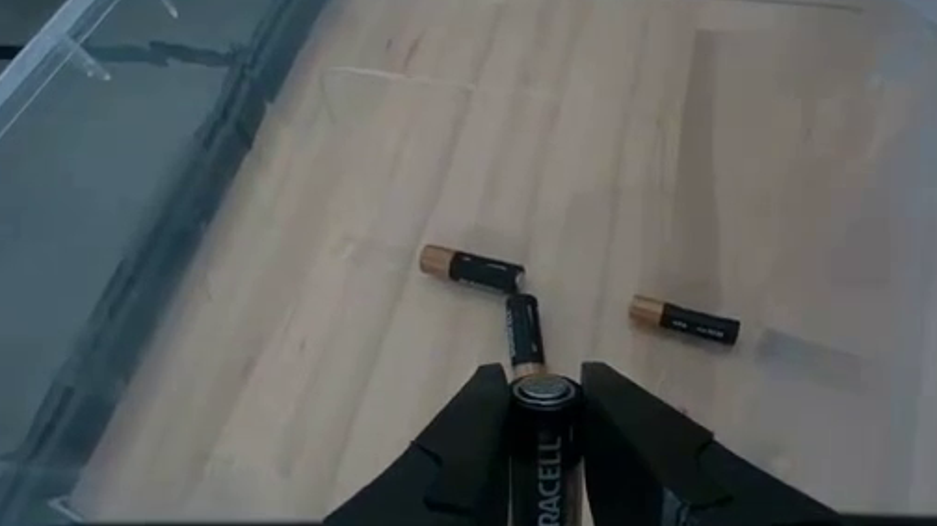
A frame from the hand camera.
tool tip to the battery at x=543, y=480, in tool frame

0.0cm to the right, 0.6cm down and 1.7cm back in the gripper frame.

